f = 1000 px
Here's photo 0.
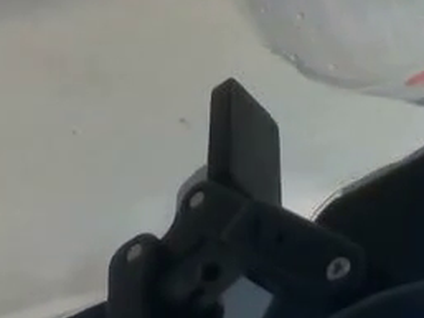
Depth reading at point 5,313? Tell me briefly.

About 74.1 cm.

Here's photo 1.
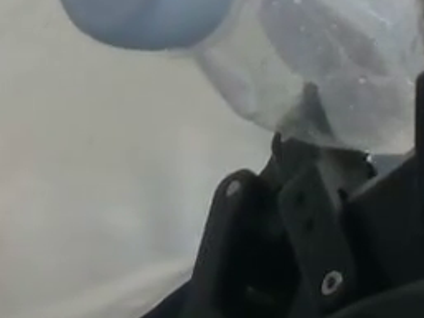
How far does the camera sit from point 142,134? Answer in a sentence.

It's 60.4 cm away.

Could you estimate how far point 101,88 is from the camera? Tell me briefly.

Roughly 53.4 cm.

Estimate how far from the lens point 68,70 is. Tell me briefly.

About 50.3 cm from the camera.

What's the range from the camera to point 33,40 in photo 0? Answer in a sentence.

It's roughly 29.2 cm from the lens.

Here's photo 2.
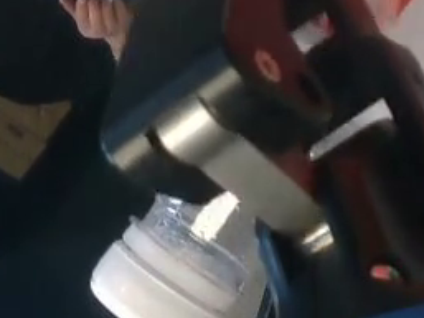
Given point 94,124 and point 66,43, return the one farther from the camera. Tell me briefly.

Probably point 94,124.

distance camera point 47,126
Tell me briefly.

348.1 cm from the camera.

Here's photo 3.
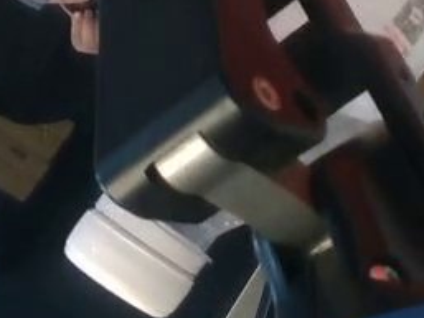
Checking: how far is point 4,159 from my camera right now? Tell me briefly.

343.7 cm from the camera.

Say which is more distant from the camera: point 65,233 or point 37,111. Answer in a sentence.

Point 65,233 sits farther back.

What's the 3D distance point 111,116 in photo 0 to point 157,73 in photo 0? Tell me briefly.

Straight line: 3.7 cm.

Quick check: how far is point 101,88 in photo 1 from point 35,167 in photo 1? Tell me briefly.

About 7.8 cm, straight-line.

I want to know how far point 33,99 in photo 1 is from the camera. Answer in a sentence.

I'd estimate 51.4 cm.

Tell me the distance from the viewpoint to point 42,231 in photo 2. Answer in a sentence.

Point 42,231 in photo 2 sits about 328.4 cm away.

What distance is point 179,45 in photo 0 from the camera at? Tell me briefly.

33.5 cm or so.

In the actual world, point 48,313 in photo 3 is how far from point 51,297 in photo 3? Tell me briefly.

Roughly 6.1 cm in a straight line.

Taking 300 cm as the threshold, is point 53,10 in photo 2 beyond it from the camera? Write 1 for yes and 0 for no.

0

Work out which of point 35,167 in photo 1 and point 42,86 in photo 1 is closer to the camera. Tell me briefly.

Point 42,86 in photo 1, by the look of it.

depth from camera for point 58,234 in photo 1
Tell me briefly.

Approximately 68.8 cm.

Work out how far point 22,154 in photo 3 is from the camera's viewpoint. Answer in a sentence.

It's about 346.0 cm away.

